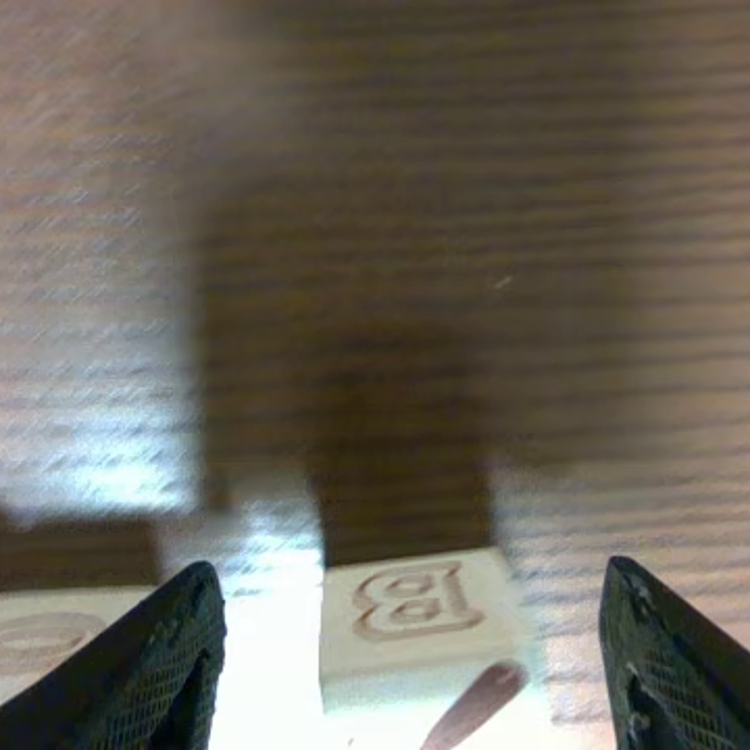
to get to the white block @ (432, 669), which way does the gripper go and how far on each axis Expressed in the hand's own frame, the displacement to the white block @ (432, 669) is 0.2 inches to the right, 0.0 inches down and 0.3 inches back.
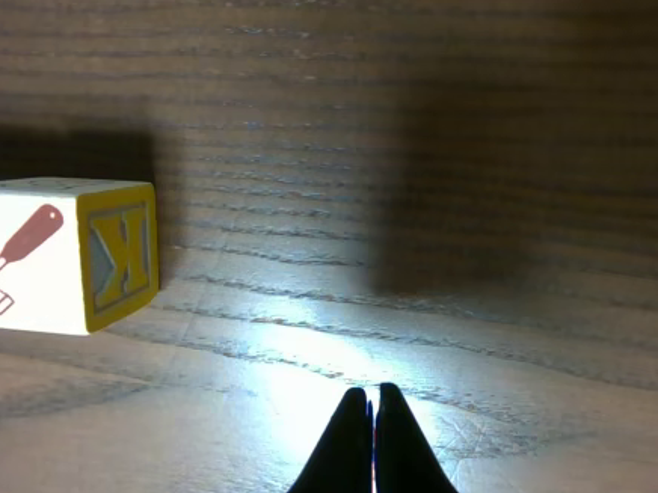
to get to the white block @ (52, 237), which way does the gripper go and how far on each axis Expressed in the hand's own frame, the displacement to the white block @ (52, 237) is 2.4 inches to the left, 1.3 inches up and 0.7 inches forward.
